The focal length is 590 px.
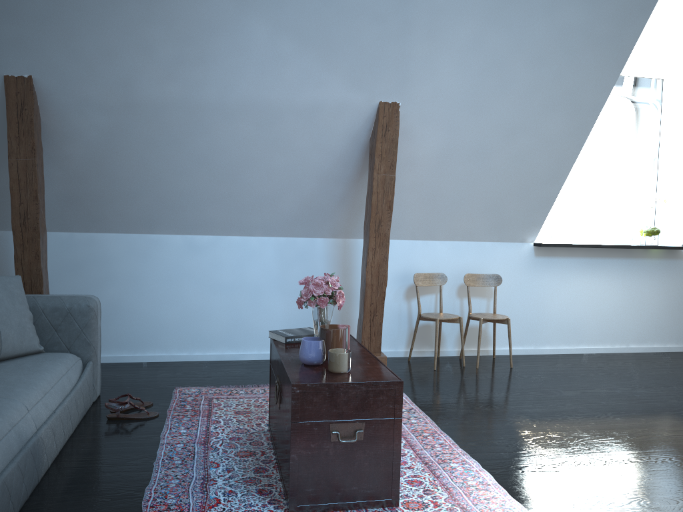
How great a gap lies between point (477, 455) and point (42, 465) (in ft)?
6.20

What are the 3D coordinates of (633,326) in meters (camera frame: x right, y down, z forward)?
(2.58, 0.62, 5.23)

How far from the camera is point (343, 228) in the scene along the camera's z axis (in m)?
4.57

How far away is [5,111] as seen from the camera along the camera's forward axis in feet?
11.6

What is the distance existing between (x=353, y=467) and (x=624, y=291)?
387 cm

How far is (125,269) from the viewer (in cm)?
433

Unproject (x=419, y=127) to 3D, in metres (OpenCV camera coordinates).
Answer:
(0.53, -0.88, 4.01)

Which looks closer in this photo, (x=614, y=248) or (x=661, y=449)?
(x=661, y=449)

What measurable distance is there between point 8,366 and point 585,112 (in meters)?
3.85

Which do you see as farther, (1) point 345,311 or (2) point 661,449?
(1) point 345,311

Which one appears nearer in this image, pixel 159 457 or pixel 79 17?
pixel 159 457

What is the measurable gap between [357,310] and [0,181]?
8.74 ft

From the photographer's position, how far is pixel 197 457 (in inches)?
105

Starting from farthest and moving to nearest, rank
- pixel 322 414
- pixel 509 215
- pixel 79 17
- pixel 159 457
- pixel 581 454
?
pixel 509 215 > pixel 79 17 > pixel 581 454 > pixel 159 457 > pixel 322 414

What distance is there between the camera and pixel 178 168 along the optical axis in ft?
13.1

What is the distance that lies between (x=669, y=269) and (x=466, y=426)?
316 cm

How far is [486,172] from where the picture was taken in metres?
4.37

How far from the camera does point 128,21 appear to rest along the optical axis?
3.27m

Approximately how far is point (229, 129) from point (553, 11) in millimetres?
2122

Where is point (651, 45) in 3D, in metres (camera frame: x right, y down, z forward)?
(2.52, -1.71, 4.81)

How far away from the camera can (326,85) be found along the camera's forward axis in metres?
3.70

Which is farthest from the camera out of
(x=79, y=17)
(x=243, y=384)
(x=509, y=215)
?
(x=509, y=215)

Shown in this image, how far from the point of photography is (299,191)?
14.0ft
